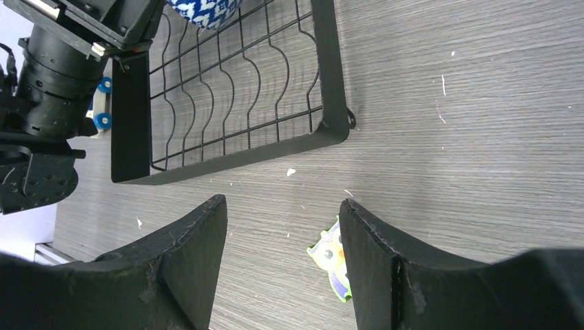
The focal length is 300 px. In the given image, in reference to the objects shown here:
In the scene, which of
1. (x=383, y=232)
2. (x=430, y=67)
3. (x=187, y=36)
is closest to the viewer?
(x=383, y=232)

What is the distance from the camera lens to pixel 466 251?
8.30 inches

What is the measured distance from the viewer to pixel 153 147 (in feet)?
1.430

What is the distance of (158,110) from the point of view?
17.22 inches

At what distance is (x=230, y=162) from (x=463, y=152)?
0.667ft

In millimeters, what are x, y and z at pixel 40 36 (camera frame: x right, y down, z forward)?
(-202, -109, 241)

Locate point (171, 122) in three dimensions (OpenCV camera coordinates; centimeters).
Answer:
(-16.3, -6.5, 41.6)

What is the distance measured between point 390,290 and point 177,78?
41.5 centimetres

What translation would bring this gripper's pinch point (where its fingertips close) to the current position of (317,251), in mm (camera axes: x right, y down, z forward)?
(28, 54, 108)

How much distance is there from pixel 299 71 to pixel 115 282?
0.278 meters

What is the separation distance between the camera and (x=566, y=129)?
0.186 meters

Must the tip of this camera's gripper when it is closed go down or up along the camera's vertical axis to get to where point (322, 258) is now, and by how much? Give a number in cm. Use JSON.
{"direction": "down", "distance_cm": 5.9}

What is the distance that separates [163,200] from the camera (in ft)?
1.363

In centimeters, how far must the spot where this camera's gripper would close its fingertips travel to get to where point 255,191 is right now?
17.8

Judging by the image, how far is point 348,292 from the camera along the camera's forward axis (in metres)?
0.239

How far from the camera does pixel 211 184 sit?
14.32 inches

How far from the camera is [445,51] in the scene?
0.227 meters

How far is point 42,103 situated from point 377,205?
309 millimetres

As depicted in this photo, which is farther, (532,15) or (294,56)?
(294,56)

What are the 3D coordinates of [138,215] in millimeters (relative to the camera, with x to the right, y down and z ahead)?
(-227, 71, 448)

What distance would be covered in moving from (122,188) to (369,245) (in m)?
0.484

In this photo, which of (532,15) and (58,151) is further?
(58,151)

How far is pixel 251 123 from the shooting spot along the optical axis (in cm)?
33.3

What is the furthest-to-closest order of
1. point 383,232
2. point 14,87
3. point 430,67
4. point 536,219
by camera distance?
point 14,87
point 430,67
point 536,219
point 383,232

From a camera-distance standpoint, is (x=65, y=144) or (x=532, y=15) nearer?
(x=532, y=15)

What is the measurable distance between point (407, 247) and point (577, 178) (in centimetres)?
17.5

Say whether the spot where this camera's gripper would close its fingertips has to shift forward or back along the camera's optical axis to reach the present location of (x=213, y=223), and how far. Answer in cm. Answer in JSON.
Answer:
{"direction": "back", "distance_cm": 2.8}
